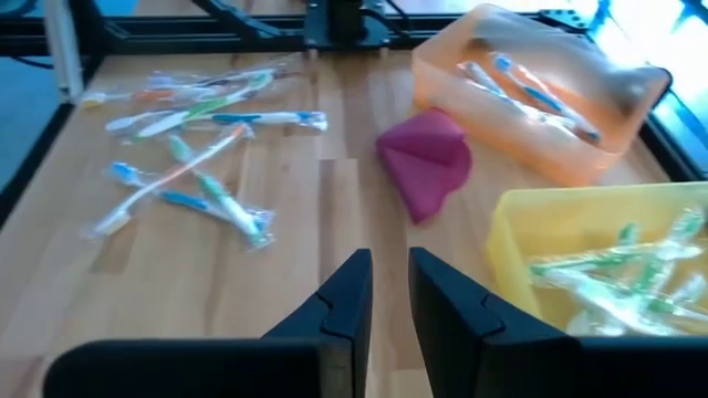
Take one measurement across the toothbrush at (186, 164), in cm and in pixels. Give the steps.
Physical size: about 18.9 cm
Edges: (93, 236), (238, 125)
Size in the image = sqrt((238 - 93)^2 + (236 - 125)^2) = 183 px
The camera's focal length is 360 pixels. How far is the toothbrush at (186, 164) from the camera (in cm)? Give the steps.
Distance = focal length * physical size / size in the image = 360 * 18.9 / 183 = 37.2 cm
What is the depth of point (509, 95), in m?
0.485
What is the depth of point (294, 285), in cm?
32.7
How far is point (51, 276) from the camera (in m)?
0.326
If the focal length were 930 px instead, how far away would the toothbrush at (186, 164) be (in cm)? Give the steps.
Distance = focal length * physical size / size in the image = 930 * 18.9 / 183 = 96.0 cm
